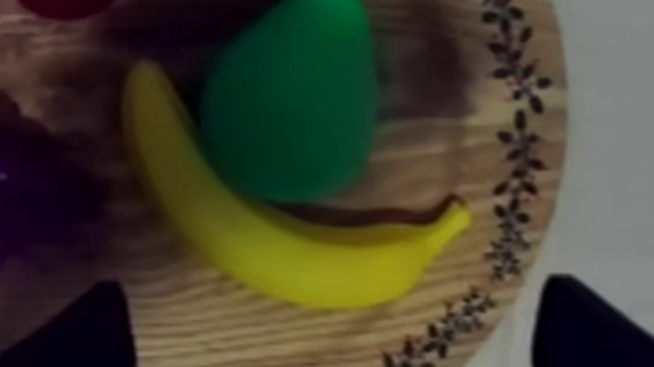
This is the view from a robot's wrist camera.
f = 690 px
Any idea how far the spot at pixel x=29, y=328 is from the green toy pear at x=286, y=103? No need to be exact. 16 cm
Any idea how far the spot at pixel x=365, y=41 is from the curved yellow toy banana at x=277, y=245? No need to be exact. 8 cm
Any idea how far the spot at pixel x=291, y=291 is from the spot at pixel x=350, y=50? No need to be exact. 10 cm
